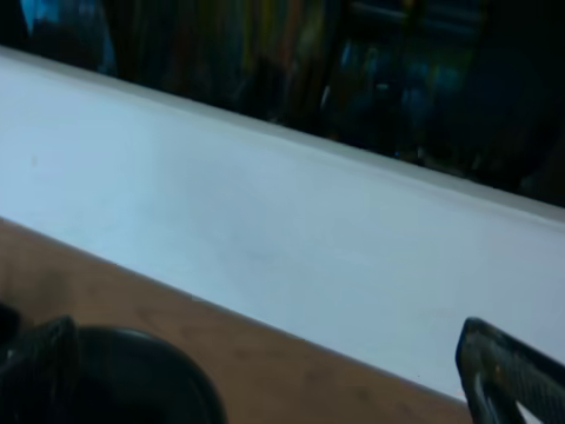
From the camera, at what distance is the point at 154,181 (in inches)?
30.29

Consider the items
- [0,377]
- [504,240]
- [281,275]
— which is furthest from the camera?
[281,275]

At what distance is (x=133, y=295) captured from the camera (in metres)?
0.729

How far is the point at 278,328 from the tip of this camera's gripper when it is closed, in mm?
697

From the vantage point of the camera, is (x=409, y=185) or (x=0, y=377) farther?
(x=409, y=185)

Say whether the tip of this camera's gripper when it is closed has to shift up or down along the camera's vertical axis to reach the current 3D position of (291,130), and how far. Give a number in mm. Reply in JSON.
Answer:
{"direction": "up", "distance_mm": 184}

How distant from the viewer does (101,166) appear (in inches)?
31.18

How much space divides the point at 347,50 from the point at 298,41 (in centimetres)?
9.1

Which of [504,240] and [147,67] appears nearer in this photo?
[504,240]

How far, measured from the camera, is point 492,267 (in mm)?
646

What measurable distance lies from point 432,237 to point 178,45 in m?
0.600

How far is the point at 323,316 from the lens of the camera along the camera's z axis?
2.435 feet

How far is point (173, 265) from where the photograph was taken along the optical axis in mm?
808

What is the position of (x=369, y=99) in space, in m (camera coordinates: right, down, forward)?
(0.155, -0.202, 0.692)

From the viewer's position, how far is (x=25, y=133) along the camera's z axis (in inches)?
32.36

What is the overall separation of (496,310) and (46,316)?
2.478 ft

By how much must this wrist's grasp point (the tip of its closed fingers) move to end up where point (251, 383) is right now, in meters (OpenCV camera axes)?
(-0.046, 0.242, 0.519)

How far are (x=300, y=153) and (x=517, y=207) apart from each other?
1.175 ft

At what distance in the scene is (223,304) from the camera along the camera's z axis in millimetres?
797

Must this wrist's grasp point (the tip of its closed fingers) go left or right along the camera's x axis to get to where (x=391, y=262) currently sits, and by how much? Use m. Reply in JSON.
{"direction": "right", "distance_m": 0.196}

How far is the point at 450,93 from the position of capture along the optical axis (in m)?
0.664

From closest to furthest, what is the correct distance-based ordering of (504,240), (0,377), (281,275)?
(0,377) < (504,240) < (281,275)

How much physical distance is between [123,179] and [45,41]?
362 mm

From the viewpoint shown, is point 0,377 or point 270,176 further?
point 270,176

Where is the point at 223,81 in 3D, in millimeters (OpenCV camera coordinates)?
(-117, -255, 743)

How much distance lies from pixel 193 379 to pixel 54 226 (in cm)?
54.3

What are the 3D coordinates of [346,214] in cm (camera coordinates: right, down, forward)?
(11.3, 0.5, 68.5)
